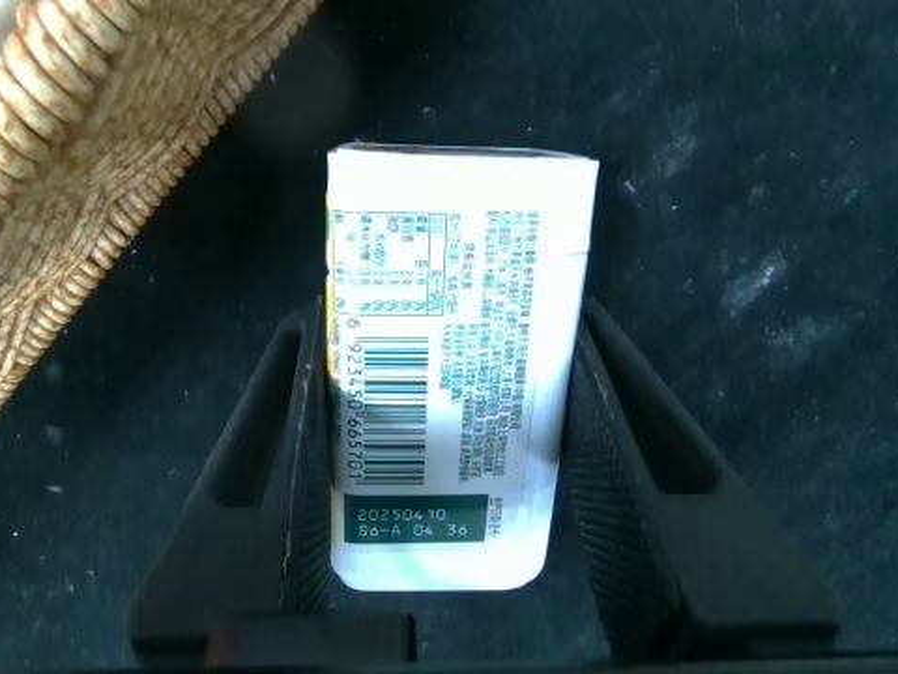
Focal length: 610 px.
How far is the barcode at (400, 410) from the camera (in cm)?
10.0
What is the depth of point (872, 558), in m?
0.148
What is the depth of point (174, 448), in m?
0.147
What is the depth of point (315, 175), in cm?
12.7
